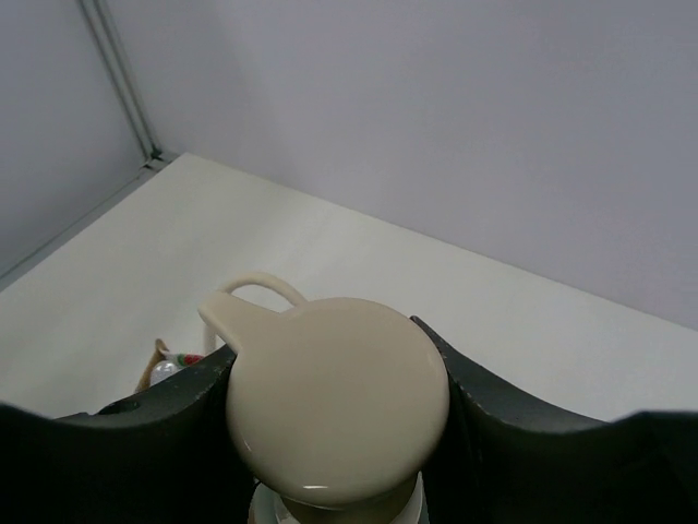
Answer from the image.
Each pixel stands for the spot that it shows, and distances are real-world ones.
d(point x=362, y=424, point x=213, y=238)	24.5 in
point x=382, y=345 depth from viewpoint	3.8 in
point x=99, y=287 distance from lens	23.7 in
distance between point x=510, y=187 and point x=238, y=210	16.7 in
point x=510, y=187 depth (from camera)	21.2 in
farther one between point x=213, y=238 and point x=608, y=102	point x=213, y=238
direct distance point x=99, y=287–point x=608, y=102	26.3 in
